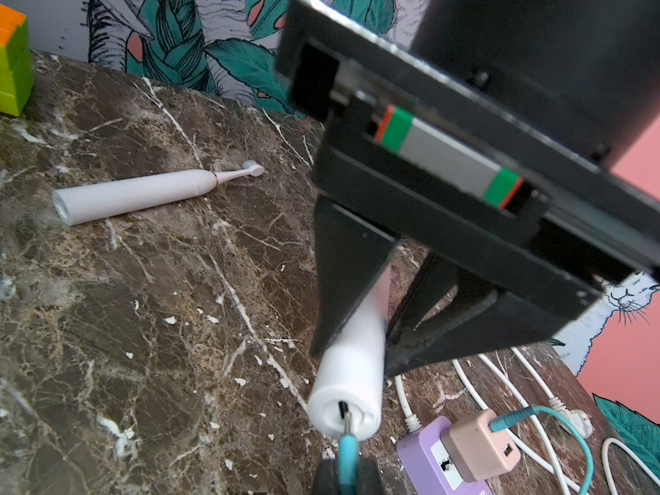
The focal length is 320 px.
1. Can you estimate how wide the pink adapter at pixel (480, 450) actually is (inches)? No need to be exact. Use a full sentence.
Edge to edge, the pink adapter at pixel (480, 450) spans 2 in.
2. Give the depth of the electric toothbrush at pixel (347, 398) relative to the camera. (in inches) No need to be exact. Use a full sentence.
The electric toothbrush at pixel (347, 398) is at a depth of 4 in.
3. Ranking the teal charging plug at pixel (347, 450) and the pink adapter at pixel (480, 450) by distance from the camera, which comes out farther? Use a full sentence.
In this photo, of the teal charging plug at pixel (347, 450) and the pink adapter at pixel (480, 450), the more distant one is the pink adapter.
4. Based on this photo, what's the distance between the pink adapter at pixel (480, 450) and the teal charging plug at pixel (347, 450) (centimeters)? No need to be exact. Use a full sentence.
The pink adapter at pixel (480, 450) and the teal charging plug at pixel (347, 450) are 20 cm apart.
